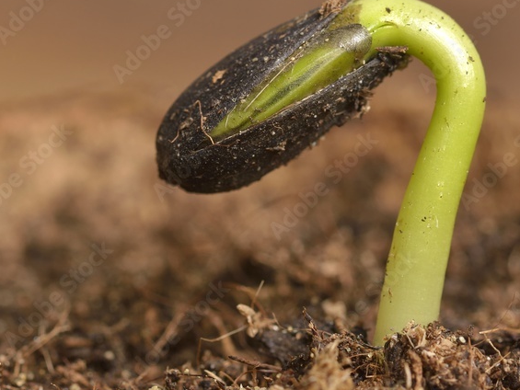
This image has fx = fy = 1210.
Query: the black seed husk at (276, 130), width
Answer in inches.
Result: 0.2 in
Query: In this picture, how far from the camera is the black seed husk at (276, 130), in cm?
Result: 5.4 cm
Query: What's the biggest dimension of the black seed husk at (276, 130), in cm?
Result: 1.2 cm
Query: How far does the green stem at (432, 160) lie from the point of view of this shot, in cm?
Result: 5.4 cm
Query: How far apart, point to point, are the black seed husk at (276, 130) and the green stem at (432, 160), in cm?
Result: 0.7 cm
